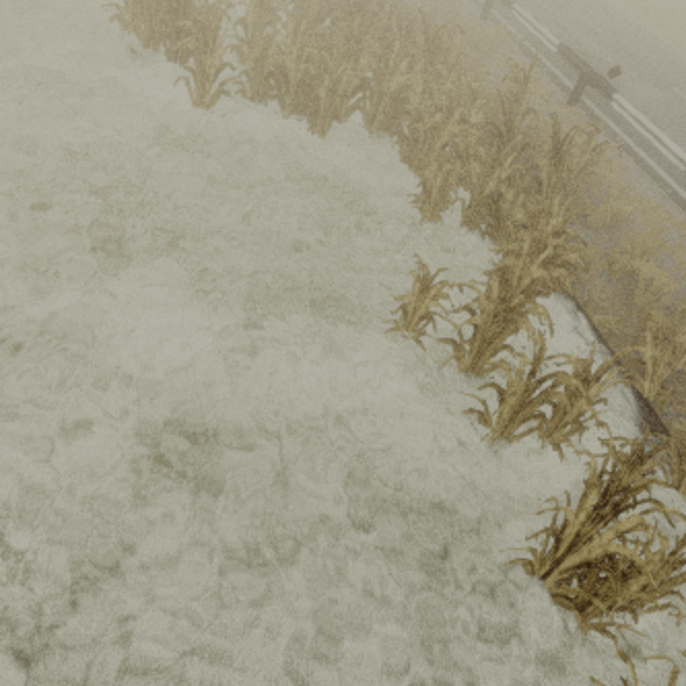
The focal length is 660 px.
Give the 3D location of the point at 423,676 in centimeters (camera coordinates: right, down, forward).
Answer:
(63, 246, 542)

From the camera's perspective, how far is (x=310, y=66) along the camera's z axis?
31.2ft

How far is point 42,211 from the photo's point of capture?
781 centimetres

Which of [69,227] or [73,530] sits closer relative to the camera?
[73,530]

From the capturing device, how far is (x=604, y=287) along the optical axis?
8.86m

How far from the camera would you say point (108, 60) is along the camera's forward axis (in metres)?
10.7

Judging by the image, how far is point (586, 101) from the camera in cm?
1356

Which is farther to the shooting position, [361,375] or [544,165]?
[544,165]

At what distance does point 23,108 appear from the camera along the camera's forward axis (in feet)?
29.9

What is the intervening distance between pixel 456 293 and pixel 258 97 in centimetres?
480

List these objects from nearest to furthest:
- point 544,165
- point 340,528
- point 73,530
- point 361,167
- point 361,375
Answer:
point 73,530, point 340,528, point 361,375, point 544,165, point 361,167

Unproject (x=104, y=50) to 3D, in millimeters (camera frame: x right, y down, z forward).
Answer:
(-4087, -5040, 10860)

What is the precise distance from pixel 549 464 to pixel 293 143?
627 centimetres

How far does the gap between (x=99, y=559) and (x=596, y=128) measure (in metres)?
7.52

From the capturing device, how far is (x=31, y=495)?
5.59 meters

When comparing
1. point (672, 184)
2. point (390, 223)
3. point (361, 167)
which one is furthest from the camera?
point (672, 184)

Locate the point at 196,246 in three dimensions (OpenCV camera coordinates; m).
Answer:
(-1.78, -1.23, 8.08)

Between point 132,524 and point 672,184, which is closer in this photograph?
point 132,524

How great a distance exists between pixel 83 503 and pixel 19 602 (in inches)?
31.6

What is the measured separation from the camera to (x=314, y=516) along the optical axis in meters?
6.08

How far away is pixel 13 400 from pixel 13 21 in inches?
315

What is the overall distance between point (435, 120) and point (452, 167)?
73 centimetres

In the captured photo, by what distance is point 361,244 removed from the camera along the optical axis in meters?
8.97
